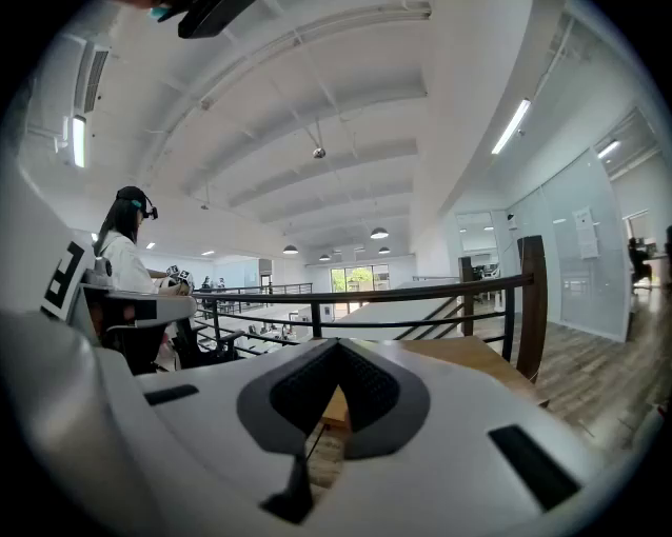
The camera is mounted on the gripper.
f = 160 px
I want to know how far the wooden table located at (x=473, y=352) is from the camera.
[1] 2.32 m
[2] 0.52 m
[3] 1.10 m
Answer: [2]
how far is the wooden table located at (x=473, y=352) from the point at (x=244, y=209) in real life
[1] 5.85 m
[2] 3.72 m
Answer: [1]
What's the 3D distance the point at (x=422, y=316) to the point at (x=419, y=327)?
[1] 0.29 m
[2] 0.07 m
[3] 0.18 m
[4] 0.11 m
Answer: [3]
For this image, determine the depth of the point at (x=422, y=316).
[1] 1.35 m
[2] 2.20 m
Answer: [2]
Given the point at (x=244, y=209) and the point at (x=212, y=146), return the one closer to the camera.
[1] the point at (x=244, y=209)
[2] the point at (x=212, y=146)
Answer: [2]
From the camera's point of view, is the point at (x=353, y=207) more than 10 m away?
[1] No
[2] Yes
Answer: [1]
